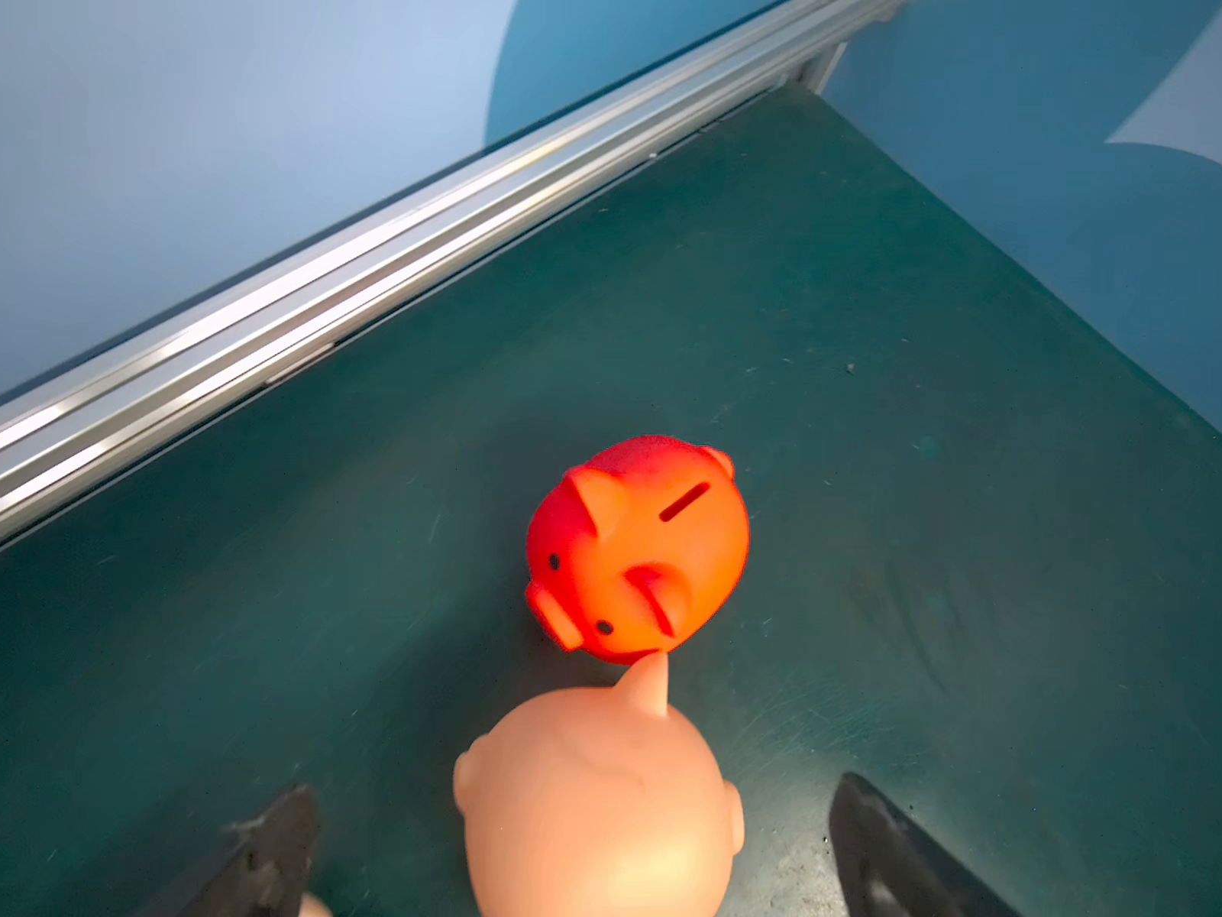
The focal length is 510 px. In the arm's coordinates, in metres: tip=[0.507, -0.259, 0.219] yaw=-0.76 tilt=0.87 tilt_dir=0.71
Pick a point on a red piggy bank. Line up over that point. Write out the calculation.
Red piggy bank: pixel (641, 526)
Going straight down, the gripper lands at: (532, 731)
Offset right in the picture ≈ 0.044 m
Offset up in the picture ≈ 0.076 m
Picture right, in the arm's axes = (cos(yaw), sin(yaw)) = (cos(-0.76), sin(-0.76)) = (0.725, -0.689)
Picture up, in the arm's axes = (-sin(yaw), cos(yaw)) = (0.689, 0.725)
Move = offset right × picture right + offset up × picture up = 0.044 × (0.725, -0.689) + 0.076 × (0.689, 0.725) = (0.084, 0.025) m
Goal = tip + move = (0.507, -0.259) + (0.084, 0.025) = (0.591, -0.234) m
Length of the move = √(0.084² + 0.025²) = 0.088 m
Lined up already (within 0.02 m)? 0.088 ≥ 0.02, so no
